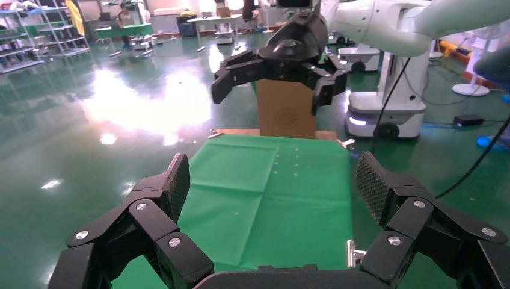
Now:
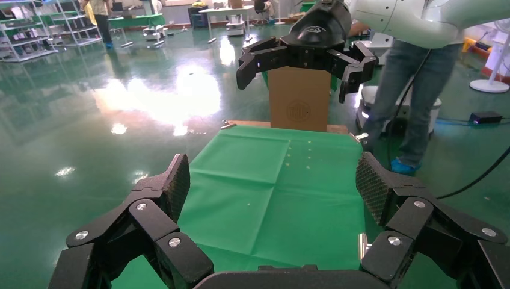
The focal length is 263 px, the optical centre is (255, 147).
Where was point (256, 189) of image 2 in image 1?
[244, 199]
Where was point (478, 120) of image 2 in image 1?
[461, 123]
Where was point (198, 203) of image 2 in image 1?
[186, 214]
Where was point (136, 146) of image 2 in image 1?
[125, 157]
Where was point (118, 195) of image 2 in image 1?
[107, 208]
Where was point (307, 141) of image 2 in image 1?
[295, 149]
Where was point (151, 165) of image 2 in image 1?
[140, 176]
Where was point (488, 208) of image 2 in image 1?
[474, 209]
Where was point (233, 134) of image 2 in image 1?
[220, 143]
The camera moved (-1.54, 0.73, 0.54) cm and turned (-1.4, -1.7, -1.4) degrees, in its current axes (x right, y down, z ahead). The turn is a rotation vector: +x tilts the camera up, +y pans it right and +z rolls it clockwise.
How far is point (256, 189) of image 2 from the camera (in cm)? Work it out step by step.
Same point in image 1: (244, 199)
Lens distortion: small
Corrected for the turn = (244, 199) rotated by (1.4, 1.7, 1.4) degrees = (251, 192)
Shift in x = 251 − 256 = -5 px, too small to triangulate
Estimated depth ≈ 80.7 cm
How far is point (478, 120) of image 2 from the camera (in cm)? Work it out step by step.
Same point in image 1: (461, 123)
Lens distortion: small
Corrected for the turn = (461, 123) rotated by (1.4, 1.7, 1.4) degrees = (475, 121)
Shift in x = 475 − 478 = -3 px, too small to triangulate
Estimated depth ≈ 229.1 cm
